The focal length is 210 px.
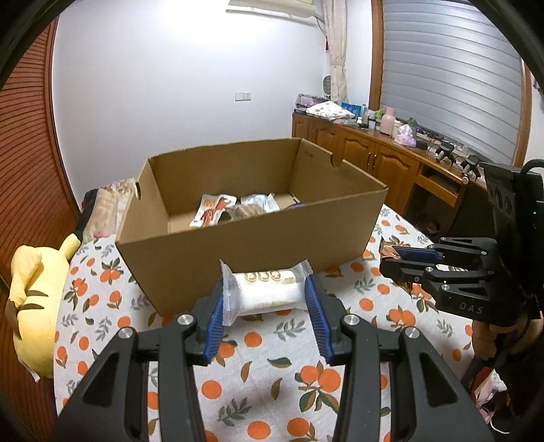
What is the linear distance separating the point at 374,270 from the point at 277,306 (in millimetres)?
231

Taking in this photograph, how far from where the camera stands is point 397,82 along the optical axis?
1279 mm

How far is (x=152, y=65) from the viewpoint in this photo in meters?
1.19

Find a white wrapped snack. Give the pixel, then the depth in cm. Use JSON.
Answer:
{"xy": [264, 292], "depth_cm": 11.3}

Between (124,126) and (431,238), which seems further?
(124,126)

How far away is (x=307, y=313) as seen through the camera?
23.0 centimetres

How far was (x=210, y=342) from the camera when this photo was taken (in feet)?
0.23

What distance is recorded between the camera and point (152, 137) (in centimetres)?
160.4

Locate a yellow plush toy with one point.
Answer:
(31, 299)

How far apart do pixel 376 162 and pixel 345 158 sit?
1.113 feet

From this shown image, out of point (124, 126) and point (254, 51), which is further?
point (254, 51)

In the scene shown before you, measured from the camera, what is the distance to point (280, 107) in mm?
2010

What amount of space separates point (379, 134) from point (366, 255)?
1516 mm

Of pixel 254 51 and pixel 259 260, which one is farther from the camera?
pixel 254 51

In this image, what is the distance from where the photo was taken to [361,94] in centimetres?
162.0

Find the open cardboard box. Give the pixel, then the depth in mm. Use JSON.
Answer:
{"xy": [252, 241], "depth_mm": 189}

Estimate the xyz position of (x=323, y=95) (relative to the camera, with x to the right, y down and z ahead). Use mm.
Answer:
(628, -1551, 2080)

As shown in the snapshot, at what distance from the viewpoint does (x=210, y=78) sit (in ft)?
5.02

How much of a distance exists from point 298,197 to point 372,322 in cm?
28.1

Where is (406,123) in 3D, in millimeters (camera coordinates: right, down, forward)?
(1135, -856, 1321)
